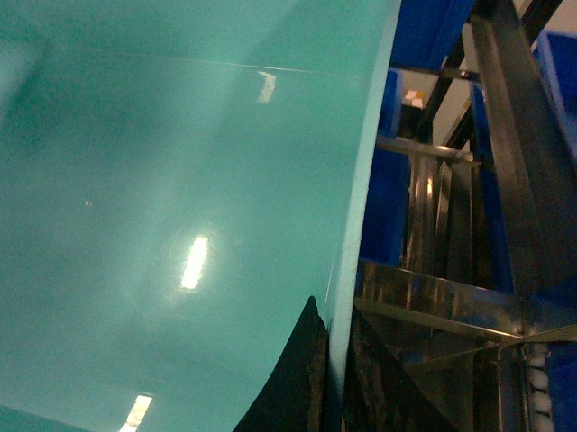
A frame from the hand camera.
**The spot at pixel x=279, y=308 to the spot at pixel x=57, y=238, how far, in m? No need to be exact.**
Close to 0.13 m.

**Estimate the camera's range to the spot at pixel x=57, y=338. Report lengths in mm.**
Depth: 179 mm.

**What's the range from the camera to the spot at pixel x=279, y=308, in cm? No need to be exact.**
Around 17 cm.

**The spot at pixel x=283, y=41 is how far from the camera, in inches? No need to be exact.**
About 8 in.

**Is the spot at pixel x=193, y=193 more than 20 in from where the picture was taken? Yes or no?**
No.

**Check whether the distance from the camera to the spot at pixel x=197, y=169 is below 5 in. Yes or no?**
No.

